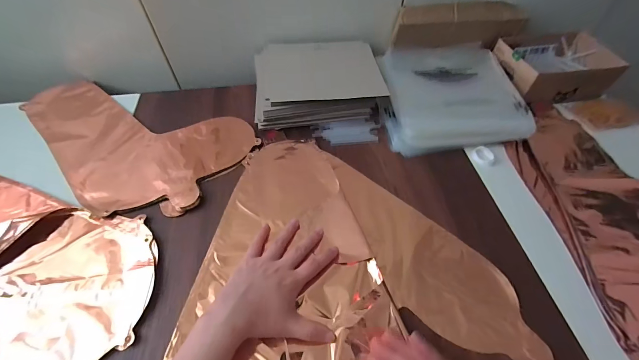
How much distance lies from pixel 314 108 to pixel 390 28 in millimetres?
259

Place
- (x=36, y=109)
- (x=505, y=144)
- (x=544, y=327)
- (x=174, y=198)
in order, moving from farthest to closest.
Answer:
(x=36, y=109), (x=505, y=144), (x=174, y=198), (x=544, y=327)

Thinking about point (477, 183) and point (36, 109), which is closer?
point (477, 183)

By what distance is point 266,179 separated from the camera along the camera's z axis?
434mm

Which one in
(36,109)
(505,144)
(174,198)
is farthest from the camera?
(36,109)

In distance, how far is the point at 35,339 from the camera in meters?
0.304

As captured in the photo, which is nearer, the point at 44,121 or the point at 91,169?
the point at 91,169

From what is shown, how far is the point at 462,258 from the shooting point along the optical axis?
0.365m

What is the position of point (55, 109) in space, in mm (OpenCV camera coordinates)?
(-480, -128, 523)

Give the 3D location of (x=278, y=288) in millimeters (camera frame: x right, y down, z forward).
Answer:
(-45, 119, 314)

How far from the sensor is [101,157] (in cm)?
45.9

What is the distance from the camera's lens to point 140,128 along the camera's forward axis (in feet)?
1.649

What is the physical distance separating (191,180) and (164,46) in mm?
300

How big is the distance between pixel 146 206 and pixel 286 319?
0.257 m

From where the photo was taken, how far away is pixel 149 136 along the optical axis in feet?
1.603

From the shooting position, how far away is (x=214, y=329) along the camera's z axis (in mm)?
269

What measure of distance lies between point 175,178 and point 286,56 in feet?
0.976

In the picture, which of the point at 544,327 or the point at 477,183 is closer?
the point at 544,327

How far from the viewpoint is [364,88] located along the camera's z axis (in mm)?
493

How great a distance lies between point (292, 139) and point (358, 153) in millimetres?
113

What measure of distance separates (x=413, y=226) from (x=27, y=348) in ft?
1.492

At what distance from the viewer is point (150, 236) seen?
0.372 meters

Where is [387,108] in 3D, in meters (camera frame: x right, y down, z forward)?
(0.119, -0.127, 0.508)
